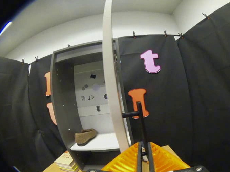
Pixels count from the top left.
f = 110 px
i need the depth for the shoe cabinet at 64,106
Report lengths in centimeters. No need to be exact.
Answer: ~58 cm
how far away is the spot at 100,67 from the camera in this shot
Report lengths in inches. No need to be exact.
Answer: ~32 in
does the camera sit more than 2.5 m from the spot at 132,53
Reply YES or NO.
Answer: NO
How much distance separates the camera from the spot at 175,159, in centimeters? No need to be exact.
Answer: ~7 cm
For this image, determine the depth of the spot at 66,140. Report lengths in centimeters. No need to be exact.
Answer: ~47 cm
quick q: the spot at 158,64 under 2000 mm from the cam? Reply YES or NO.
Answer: YES
